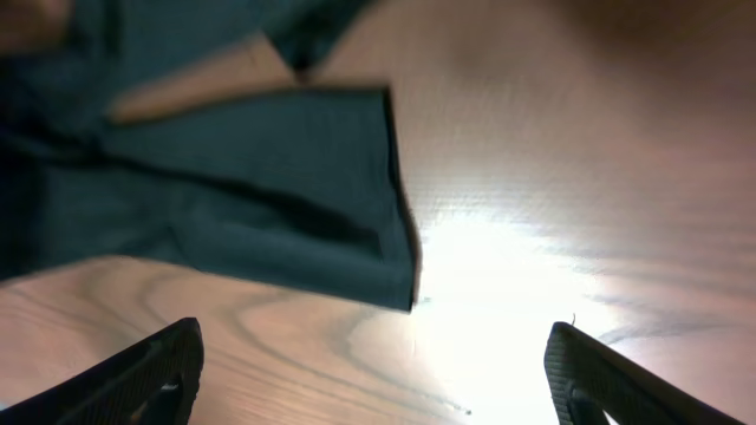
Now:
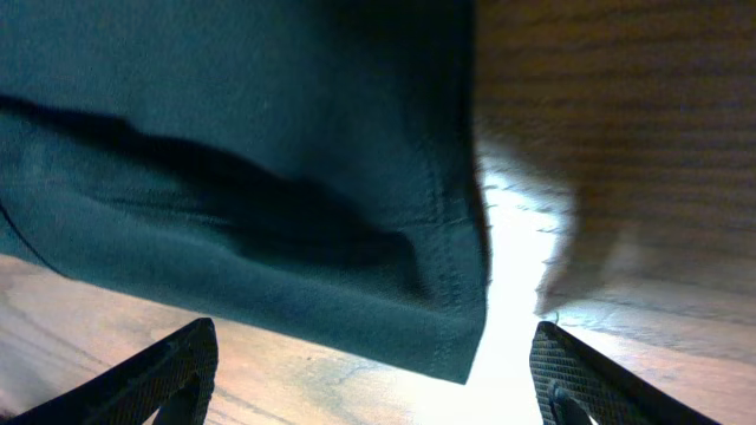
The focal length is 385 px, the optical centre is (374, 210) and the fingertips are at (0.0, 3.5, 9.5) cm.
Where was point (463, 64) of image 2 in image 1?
[389, 141]
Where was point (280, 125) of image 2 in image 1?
[321, 186]
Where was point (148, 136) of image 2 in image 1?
[260, 190]
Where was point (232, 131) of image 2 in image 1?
[299, 189]
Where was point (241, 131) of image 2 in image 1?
[303, 189]
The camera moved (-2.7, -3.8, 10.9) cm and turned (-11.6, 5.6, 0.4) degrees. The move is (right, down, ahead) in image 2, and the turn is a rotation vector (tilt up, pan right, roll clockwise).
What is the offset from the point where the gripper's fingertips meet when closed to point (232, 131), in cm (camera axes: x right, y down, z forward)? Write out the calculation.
In image 1: (299, 189)
Lens distortion: small
Corrected for the turn = (299, 189) rotated by (11.6, -5.6, -0.4) degrees = (255, 108)
Parallax in x = 255 − 232 = 23 px
Pixels from centre = 255 − 374 = -119 px
Depth = (focal length × move right − pixels from centre × move ahead) / parallax = (385 × (-2.7) − (-119) × 10.9) / 23 = (-1039.5 − (-1297.1)) / 23 = 257.6 / 23 = 11.2 cm
Right of the camera = (x − centre x) × depth / focal length = (232 − 374) × 11.2 / 385 = -4.1 cm
Down from the camera = (y − centre y) × depth / focal length = (131 − 210) × 11.2 / 385 = -2.3 cm
From the fingertips = (right, down, depth) − fingertips = (-4.1, -2.3, 11.2) − (0.0, 3.5, 9.5) = (-4.1, -5.8, 1.7) cm
Between the fingers? no
